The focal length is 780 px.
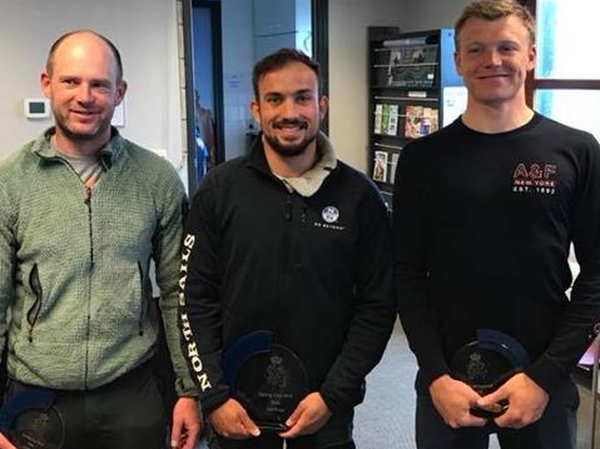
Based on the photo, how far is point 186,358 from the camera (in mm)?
1690

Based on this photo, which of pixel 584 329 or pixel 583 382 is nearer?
pixel 584 329

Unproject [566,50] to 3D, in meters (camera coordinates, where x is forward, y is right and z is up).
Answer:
(4.14, 1.42, 0.92)

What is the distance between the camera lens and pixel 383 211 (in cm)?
171

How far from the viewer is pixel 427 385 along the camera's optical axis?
1.70 m

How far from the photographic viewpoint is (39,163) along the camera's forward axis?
64.2 inches

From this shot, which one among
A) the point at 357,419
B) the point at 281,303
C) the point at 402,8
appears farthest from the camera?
the point at 402,8

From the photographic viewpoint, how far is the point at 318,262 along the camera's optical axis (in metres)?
1.61

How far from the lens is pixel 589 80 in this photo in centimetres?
397

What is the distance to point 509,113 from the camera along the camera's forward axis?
1.66 meters

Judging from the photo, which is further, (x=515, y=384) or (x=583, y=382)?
(x=583, y=382)

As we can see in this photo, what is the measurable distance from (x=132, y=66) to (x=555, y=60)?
8.10 ft

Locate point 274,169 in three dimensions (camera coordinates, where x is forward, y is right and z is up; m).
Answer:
(1.66, -0.05, 0.12)

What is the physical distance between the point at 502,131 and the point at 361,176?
314 mm

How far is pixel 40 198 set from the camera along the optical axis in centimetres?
160

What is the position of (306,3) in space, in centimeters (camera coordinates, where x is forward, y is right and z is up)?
(583, 5, 166)

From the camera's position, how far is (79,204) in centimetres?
161

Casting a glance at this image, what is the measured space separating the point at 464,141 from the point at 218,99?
5.40 m

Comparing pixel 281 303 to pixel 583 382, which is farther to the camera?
pixel 583 382

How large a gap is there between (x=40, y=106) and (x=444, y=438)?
3.54 m

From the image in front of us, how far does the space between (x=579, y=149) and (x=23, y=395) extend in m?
1.25

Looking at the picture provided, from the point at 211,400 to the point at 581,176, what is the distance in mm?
900

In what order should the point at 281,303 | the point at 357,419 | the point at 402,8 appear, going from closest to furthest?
the point at 281,303 < the point at 357,419 < the point at 402,8
